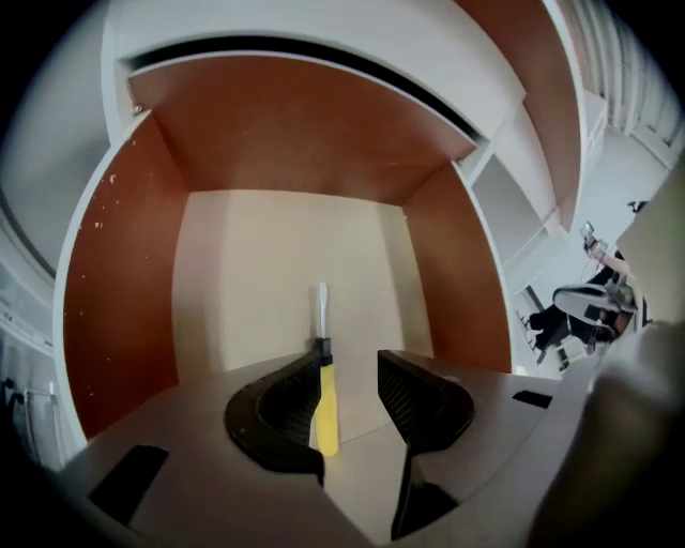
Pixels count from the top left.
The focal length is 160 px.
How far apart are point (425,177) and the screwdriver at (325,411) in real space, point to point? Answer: Approximately 265 mm.
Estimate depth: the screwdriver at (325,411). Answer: Approximately 115 mm.
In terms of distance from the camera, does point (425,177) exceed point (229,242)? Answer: Yep.
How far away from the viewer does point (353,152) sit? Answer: Approximately 128 mm.
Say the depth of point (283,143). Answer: Approximately 107 mm.
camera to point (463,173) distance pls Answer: Approximately 138 mm.
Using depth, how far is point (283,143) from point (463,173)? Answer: Approximately 183 mm.
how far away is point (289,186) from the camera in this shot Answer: Approximately 157 mm.
